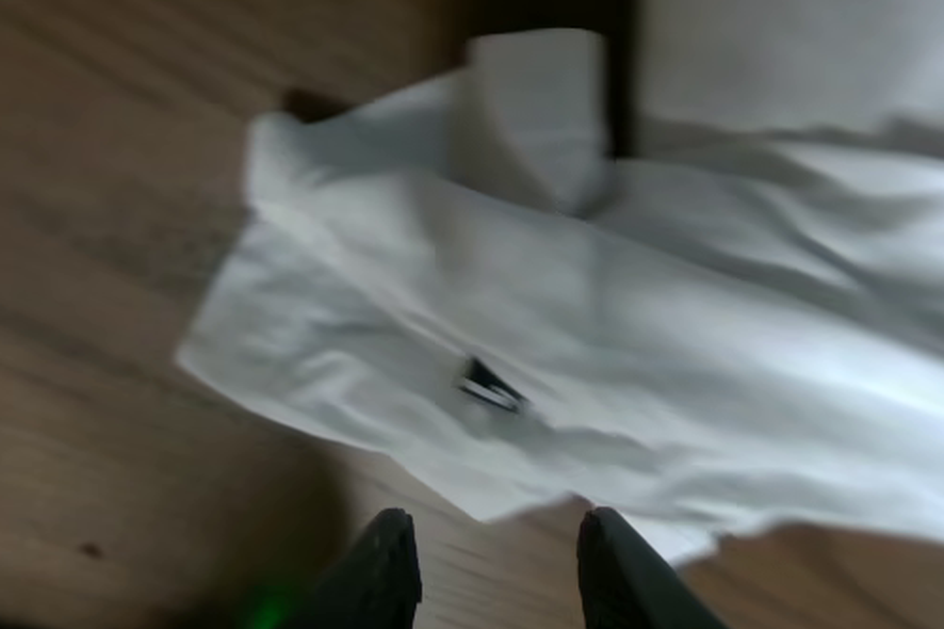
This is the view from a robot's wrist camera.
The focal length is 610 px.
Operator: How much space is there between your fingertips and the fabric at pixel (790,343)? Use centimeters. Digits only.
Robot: 11
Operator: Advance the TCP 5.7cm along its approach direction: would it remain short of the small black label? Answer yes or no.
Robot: Yes.
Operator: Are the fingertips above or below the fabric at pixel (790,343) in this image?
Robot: Below.
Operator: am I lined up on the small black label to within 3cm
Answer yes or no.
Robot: Yes.
